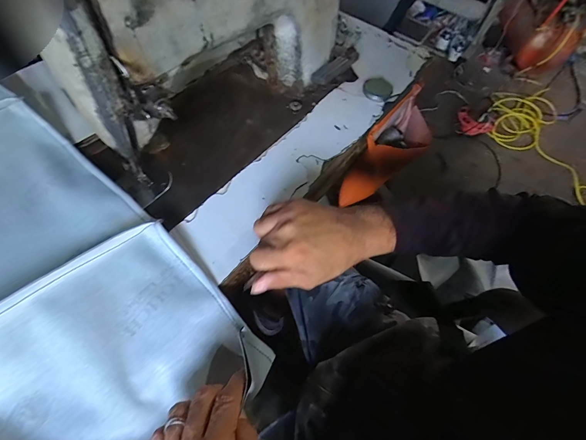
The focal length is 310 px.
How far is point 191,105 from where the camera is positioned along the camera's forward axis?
0.513m

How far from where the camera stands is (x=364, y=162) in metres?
0.571

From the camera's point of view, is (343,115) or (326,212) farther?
(343,115)

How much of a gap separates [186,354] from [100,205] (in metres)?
0.218

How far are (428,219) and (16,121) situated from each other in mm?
570

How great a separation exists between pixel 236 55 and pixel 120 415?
590 millimetres

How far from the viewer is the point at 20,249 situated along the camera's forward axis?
0.356 meters

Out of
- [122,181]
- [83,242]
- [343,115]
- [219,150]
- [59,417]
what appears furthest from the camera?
[343,115]

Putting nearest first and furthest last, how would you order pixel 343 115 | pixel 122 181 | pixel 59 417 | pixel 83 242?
1. pixel 59 417
2. pixel 83 242
3. pixel 122 181
4. pixel 343 115

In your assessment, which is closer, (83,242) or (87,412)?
(87,412)

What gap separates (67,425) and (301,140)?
43.0 cm

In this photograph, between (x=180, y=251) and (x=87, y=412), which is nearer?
(x=87, y=412)

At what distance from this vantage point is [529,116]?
65.59 inches

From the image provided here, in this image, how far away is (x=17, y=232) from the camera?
0.367 metres

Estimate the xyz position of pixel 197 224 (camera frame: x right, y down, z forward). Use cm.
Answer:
(-12.3, 0.6, 39.5)

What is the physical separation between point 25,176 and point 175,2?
306 millimetres

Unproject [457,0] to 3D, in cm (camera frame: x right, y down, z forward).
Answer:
(112.1, -149.3, 209.4)

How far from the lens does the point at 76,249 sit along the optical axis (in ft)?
1.168

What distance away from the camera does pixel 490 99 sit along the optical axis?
1.719 meters

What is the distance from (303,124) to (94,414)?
1.474 feet

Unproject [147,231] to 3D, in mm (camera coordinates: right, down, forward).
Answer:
(-173, 14, 365)

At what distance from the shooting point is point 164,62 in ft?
1.002

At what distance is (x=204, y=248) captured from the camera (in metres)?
0.381
